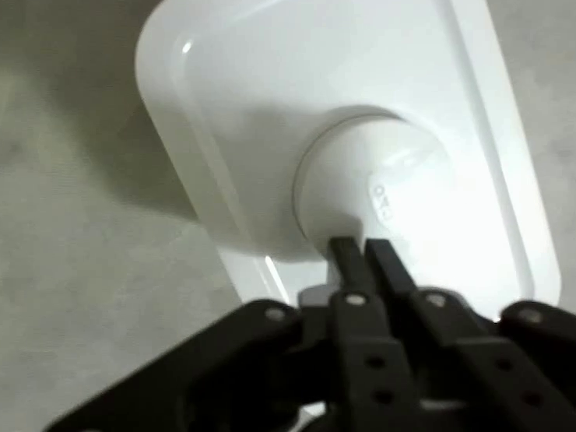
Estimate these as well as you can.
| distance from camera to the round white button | 6.9 in |
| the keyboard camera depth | can't see any keyboard |
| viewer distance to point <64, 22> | 11.7 in |
